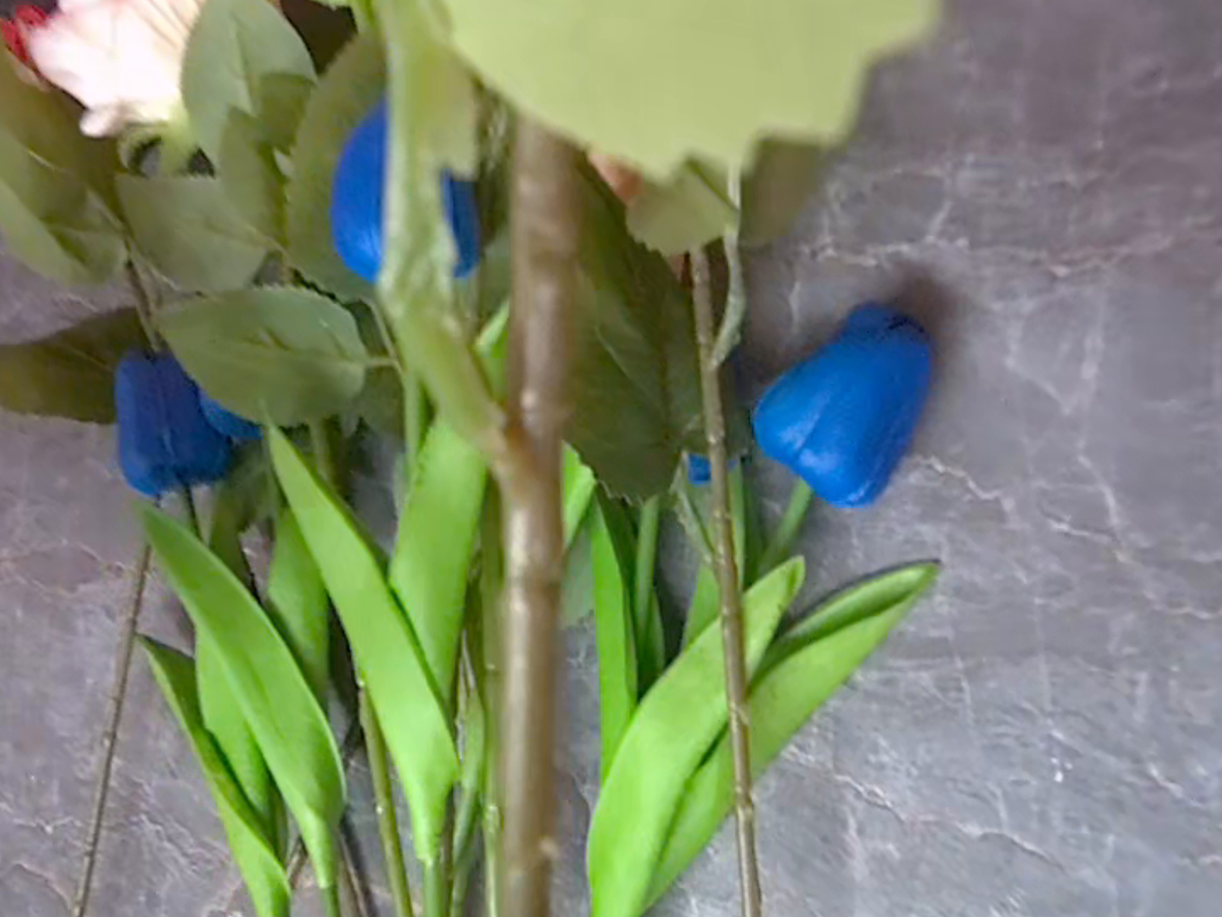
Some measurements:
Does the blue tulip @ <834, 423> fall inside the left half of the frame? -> No.
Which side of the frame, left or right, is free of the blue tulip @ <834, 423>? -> Left.
